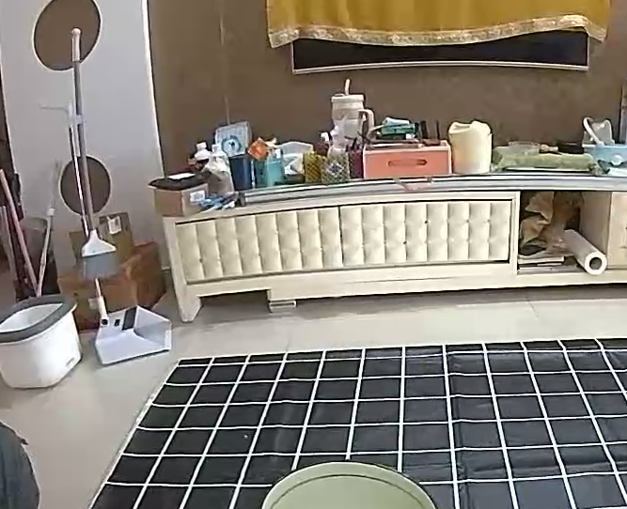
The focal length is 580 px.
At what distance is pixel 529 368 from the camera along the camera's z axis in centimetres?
63.5

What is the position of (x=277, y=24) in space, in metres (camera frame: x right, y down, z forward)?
(-0.154, -0.799, 1.891)

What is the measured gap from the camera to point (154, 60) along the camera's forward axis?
6.815 feet

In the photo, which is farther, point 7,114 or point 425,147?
point 7,114

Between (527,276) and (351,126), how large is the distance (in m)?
0.76

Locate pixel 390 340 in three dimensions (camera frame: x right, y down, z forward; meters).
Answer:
(0.223, 0.249, 1.649)

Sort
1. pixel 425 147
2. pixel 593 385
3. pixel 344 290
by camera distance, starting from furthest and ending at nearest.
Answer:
pixel 344 290, pixel 425 147, pixel 593 385

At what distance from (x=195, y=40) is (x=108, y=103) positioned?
401 mm

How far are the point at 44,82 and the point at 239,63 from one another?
0.81 meters

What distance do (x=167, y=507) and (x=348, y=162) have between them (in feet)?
4.61

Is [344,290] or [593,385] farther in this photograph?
[344,290]

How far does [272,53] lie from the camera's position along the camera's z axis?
201.5cm

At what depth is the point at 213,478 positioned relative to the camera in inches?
20.51

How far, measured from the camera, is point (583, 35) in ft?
5.92

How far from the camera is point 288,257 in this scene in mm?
1878

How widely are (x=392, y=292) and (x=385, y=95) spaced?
2.334 feet

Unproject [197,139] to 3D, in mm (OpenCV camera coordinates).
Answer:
(-447, -449, 2153)

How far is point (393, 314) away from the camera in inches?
71.37

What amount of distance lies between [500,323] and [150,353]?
109.5cm

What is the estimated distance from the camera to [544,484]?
44.6 cm

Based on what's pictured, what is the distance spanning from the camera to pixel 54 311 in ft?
5.73

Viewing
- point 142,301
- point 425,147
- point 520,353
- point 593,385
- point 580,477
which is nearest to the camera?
point 580,477

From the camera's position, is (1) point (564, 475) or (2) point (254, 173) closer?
(1) point (564, 475)
